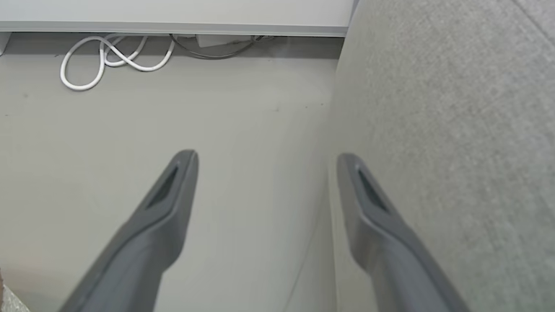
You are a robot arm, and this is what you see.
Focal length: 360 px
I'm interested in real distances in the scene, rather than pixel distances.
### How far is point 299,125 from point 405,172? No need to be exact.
0.41 m

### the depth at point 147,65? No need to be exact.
0.65 m

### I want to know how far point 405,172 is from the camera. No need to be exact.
0.17 m

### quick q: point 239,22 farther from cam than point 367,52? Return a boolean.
True

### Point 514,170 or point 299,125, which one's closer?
Point 514,170

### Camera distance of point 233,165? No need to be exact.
0.51 m

